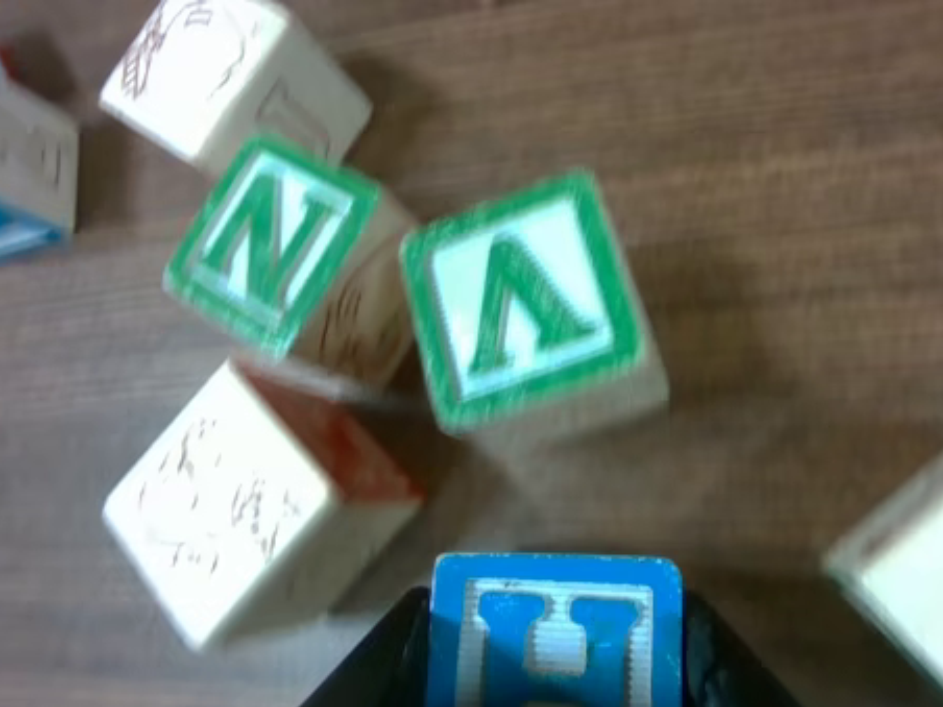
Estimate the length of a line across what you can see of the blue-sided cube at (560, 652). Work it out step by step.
Real size ≈ 3.0 cm
Edge pixels: (430, 652), (681, 652)
Size in pixels = 681 - 430 = 251 px
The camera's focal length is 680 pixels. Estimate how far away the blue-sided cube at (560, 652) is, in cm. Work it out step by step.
Depth = focal length * real size / size in pixels = 680 * 3.0 / 251 = 8.1 cm
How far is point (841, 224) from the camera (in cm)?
11.3
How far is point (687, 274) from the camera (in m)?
0.12
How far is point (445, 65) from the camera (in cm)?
14.1
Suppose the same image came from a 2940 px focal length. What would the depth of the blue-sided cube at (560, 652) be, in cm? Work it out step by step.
Depth = focal length * real size / size in pixels = 2940 * 3.0 / 251 = 35.1 cm
